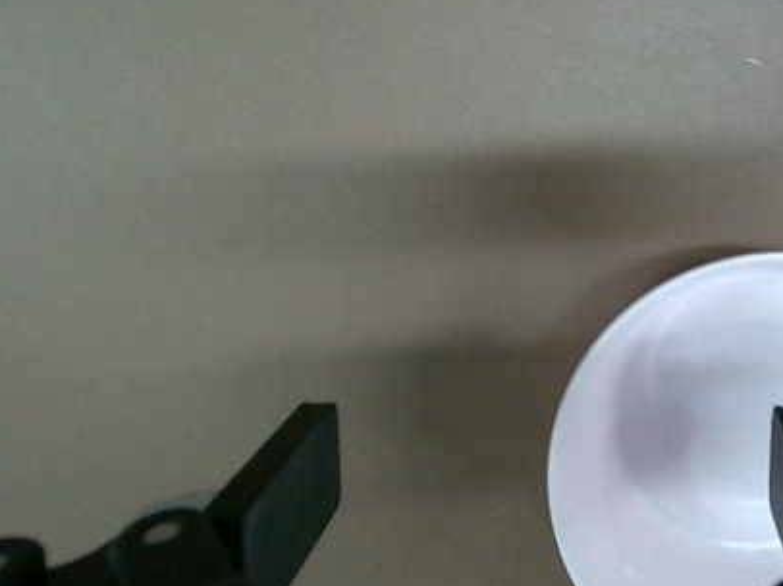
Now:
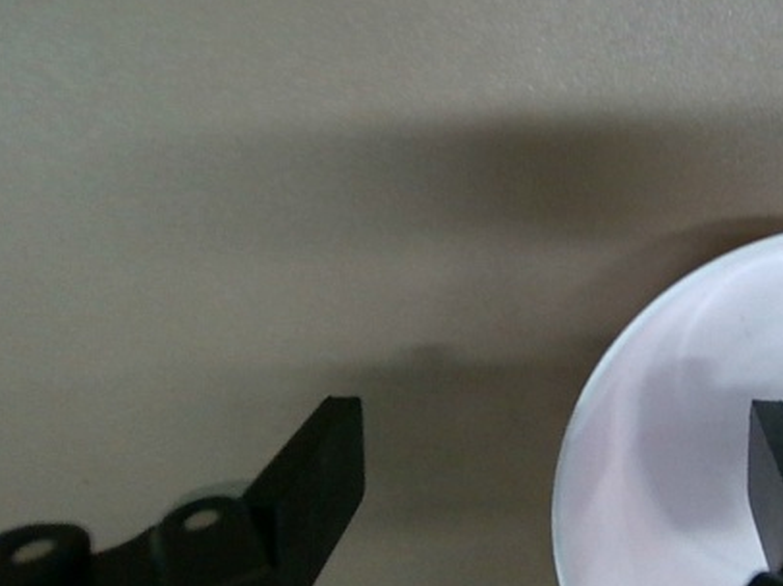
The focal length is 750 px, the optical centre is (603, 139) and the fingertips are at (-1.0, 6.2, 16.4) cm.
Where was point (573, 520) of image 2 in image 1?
[564, 490]
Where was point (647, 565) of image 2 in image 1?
[621, 525]
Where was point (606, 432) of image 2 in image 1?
[590, 419]
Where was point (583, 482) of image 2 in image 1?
[571, 459]
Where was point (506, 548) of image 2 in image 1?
[506, 509]
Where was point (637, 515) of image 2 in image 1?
[614, 486]
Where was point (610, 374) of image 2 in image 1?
[593, 366]
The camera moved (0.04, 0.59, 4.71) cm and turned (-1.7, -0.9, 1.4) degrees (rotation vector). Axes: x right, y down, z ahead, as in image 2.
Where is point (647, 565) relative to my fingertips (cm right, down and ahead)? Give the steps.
Same point in image 1: (621, 525)
Lens distortion: small
With the camera's turn undone = (621, 525) rotated by (1.7, 0.9, -1.4) degrees = (641, 497)
Shift in y = 497 - 565 = -68 px
Pixels from centre = 497 - 139 = 358 px
Depth = (focal length × move down - pixels from centre × move ahead) / shift = (750 × 0.59 - 358 × 4.71) / (-68) = (442.5 - 1686.18) / (-68) = -1243.68 / (-68) = 18.3 cm
Right of the camera = (x - centre x) × depth / focal length = (647 - 603) × 18.3 / 750 = 1.1 cm
Down from the camera = (y - centre y) × depth / focal length = (565 - 139) × 18.3 / 750 = 10.4 cm
Offset = (right, down, depth) - fingertips = (1.1, 10.4, 18.3) - (-1.0, 6.2, 16.4) = (2.1, 4.2, 1.9) cm
Would the fingertips close on that exact spot? no
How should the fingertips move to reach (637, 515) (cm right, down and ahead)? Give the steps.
Same point in image 1: (614, 486)
Lens distortion: small
With the camera's turn undone = (614, 486) rotated by (1.7, 0.9, -1.4) degrees = (634, 459)
Shift in y = 459 - 515 = -56 px
Pixels from centre = 459 - 139 = 320 px
Depth = (focal length × move down - pixels from centre × move ahead) / shift = (750 × 0.59 - 320 × 4.71) / (-56) = (442.5 - 1507.2) / (-56) = -1064.7 / (-56) = 19.0 cm
Right of the camera = (x - centre x) × depth / focal length = (637 - 603) × 19.0 / 750 = 0.9 cm
Down from the camera = (y - centre y) × depth / focal length = (515 - 139) × 19.0 / 750 = 9.5 cm
Offset = (right, down, depth) - fingertips = (0.9, 9.5, 19.0) - (-1.0, 6.2, 16.4) = (1.9, 3.3, 2.6) cm
Would the fingertips close on that exact spot? no
